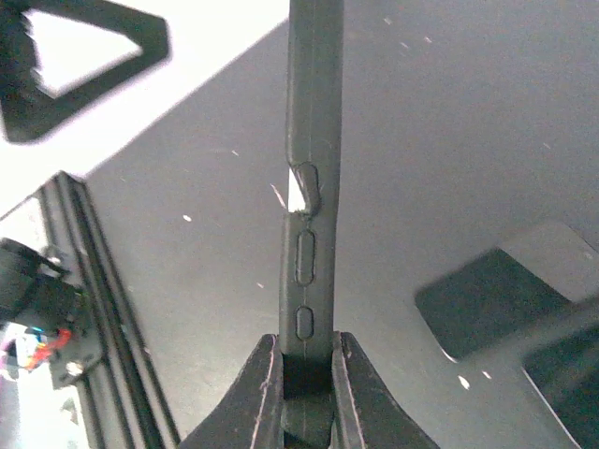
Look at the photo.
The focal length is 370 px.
Q: Let me know the depth of the surface at (471, 319). Give it in millimetres. Number only.
A: 303
Q: Not the pixel distance, the real one: how far is the surface at (495, 80) from the surface at (62, 345)? Give it in millimetres. Number only.
A: 601
Q: Estimate the camera's range to the surface at (161, 273). Give it in millimetres. Number only.
A: 454
